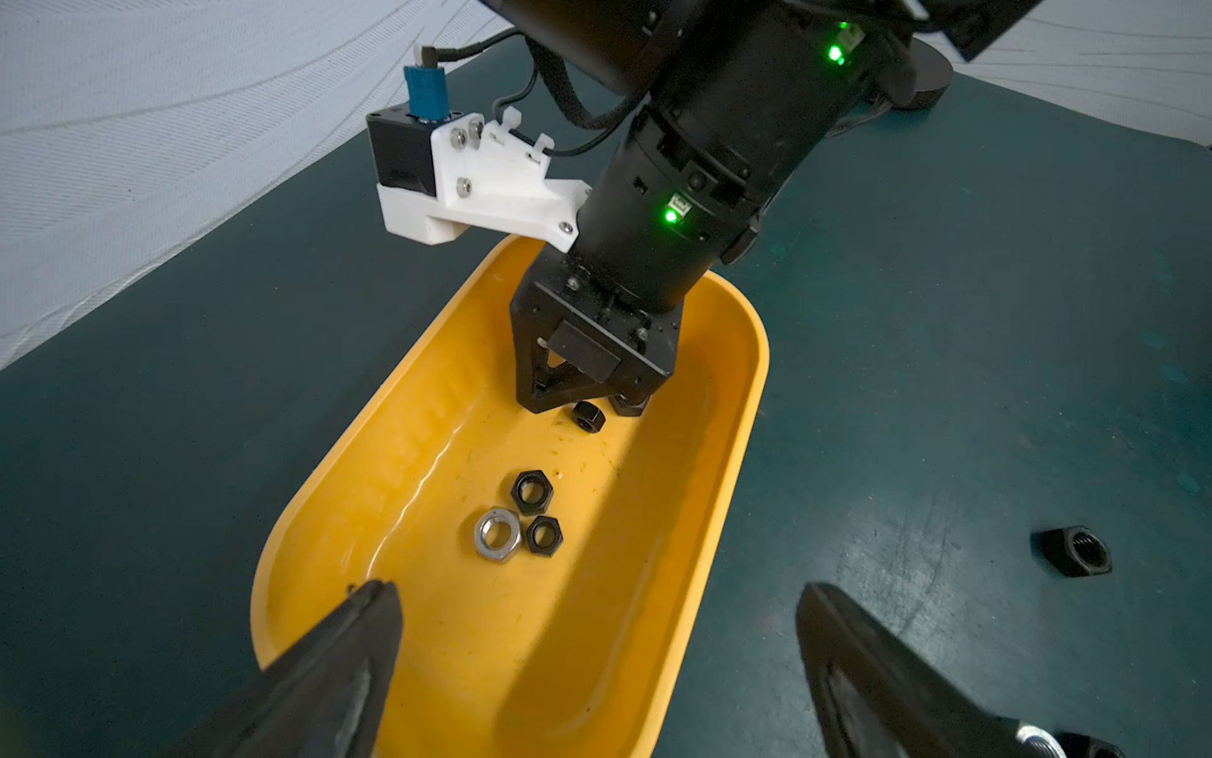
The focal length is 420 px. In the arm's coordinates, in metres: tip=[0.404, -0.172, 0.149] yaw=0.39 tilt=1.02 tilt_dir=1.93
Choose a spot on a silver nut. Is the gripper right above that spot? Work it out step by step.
Silver nut: at (498, 535)
Where the gripper would land: (586, 626)
Error right in the image ≈ -0.047 m
Error up in the image ≈ 0.040 m
Image right, in the arm's axes = (cos(yaw), sin(yaw)) = (cos(0.39), sin(0.39)) = (0.925, 0.380)
Image up, in the arm's axes = (-sin(yaw), cos(yaw)) = (-0.380, 0.925)
Move = error right × image right + error up × image up = -0.047 × (0.925, 0.380) + 0.040 × (-0.380, 0.925) = (-0.059, 0.019) m
Target = tip + move = (0.404, -0.172) + (-0.059, 0.019) = (0.345, -0.153) m
Distance to move = √((-0.059)² + 0.019²) = 0.062 m
Lined up (within 0.02 m)? 0.062 ≥ 0.02, so no
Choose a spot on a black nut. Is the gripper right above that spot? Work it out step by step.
Black nut: at (587, 417)
Where the gripper would land: (586, 626)
Error right in the image ≈ -0.001 m
Error up in the image ≈ 0.100 m
Image right, in the arm's axes = (cos(yaw), sin(yaw)) = (cos(0.39), sin(0.39)) = (0.925, 0.380)
Image up, in the arm's axes = (-sin(yaw), cos(yaw)) = (-0.380, 0.925)
Move = error right × image right + error up × image up = -0.001 × (0.925, 0.380) + 0.100 × (-0.380, 0.925) = (-0.039, 0.092) m
Target = tip + move = (0.404, -0.172) + (-0.039, 0.092) = (0.365, -0.080) m
Distance to move = √((-0.039)² + 0.092²) = 0.100 m
Lined up (within 0.02 m)? 0.100 ≥ 0.02, so no
